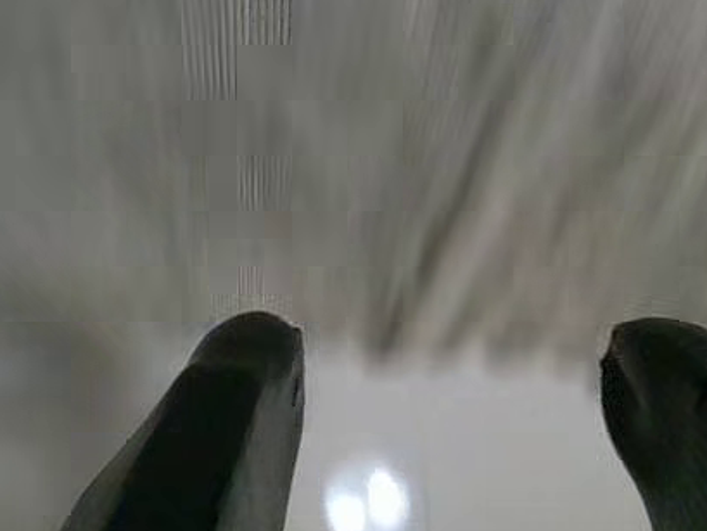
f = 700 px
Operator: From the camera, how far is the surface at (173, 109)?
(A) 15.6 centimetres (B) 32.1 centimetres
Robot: A
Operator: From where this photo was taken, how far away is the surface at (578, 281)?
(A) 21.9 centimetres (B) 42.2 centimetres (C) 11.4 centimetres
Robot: A
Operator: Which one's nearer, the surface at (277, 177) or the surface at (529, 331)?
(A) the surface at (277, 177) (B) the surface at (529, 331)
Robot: A
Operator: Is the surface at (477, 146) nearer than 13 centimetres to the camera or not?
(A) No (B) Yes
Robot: A
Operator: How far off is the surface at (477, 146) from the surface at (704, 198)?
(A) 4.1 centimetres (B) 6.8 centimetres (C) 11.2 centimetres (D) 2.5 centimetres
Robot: B
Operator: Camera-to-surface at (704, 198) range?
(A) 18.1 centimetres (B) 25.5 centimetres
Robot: A
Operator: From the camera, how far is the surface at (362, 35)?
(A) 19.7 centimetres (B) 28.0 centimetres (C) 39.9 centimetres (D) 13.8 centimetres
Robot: D
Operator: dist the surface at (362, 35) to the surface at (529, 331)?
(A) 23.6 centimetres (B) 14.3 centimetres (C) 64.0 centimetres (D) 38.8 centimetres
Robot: B
